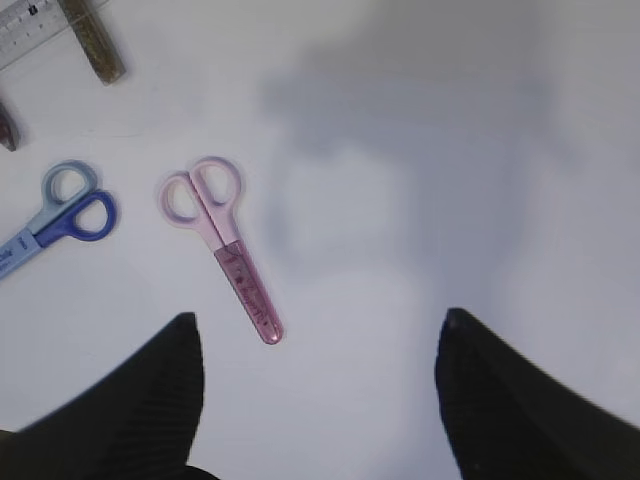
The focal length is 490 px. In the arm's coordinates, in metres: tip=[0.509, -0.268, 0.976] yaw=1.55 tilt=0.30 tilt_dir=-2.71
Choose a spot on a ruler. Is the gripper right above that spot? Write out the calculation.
Ruler: pixel (30, 22)
Spot straight below the gripper: (351, 215)
Gap right in the image: about -0.203 m
Gap up in the image: about 0.119 m
Image right, in the arm's axes = (cos(yaw), sin(yaw)) = (cos(1.55), sin(1.55)) = (0.021, 1.000)
Image up, in the arm's axes = (-sin(yaw), cos(yaw)) = (-1.000, 0.021)
Move = gap right * image right + gap up * image up = -0.203 * (0.021, 1.000) + 0.119 * (-1.000, 0.021) = (-0.123, -0.201) m
New position = tip + move = (0.509, -0.268) + (-0.123, -0.201) = (0.386, -0.469) m
Distance to move = sqrt((-0.123)^2 + (-0.201)^2) = 0.236 m
Lined up (within 0.02 m)? 0.236 >= 0.02, so no
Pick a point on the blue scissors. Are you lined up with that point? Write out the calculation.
Blue scissors: pixel (54, 222)
Spot straight below the gripper: (351, 215)
Gap right in the image: about -0.189 m
Gap up in the image: about -0.006 m
Image right, in the arm's axes = (cos(yaw), sin(yaw)) = (cos(1.55), sin(1.55)) = (0.021, 1.000)
Image up, in the arm's axes = (-sin(yaw), cos(yaw)) = (-1.000, 0.021)
Move = gap right * image right + gap up * image up = -0.189 * (0.021, 1.000) + (-0.006) * (-1.000, 0.021) = (0.002, -0.189) m
New position = tip + move = (0.509, -0.268) + (0.002, -0.189) = (0.511, -0.457) m
Distance to move = sqrt(0.002^2 + (-0.189)^2) = 0.189 m
Lined up (within 0.02 m)? 0.189 >= 0.02, so no
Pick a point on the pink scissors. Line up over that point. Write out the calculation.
Pink scissors: pixel (214, 222)
Spot straight below the gripper: (351, 215)
Gap right in the image: about -0.085 m
Gap up in the image: about -0.005 m
Image right, in the arm's axes = (cos(yaw), sin(yaw)) = (cos(1.55), sin(1.55)) = (0.021, 1.000)
Image up, in the arm's axes = (-sin(yaw), cos(yaw)) = (-1.000, 0.021)
Move = gap right * image right + gap up * image up = -0.085 * (0.021, 1.000) + (-0.005) * (-1.000, 0.021) = (0.003, -0.085) m
New position = tip + move = (0.509, -0.268) + (0.003, -0.085) = (0.512, -0.353) m
Distance to move = sqrt(0.003^2 + (-0.085)^2) = 0.085 m
Lined up to begin with (within 0.02 m)? 0.085 >= 0.02, so no
